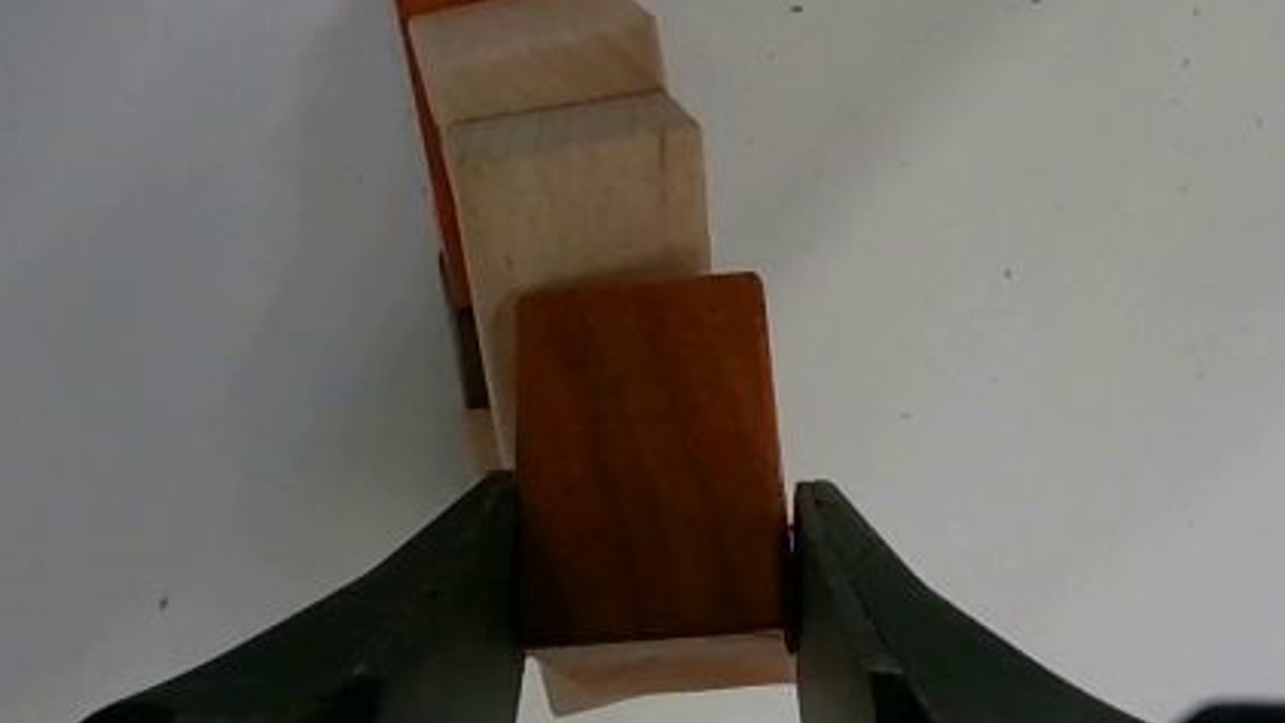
Guess how far the long pale tan block near (x=563, y=44) is from the lens.
A) 9 cm
B) 3 cm
C) 15 cm
D) 5 cm
Answer: C
Say the depth of the separate small orange-red block near (x=651, y=449).
A) 4 cm
B) 13 cm
C) 6 cm
D) 9 cm
Answer: B
How broad is the separate small orange-red block near (x=651, y=449)?
Answer: 3 cm
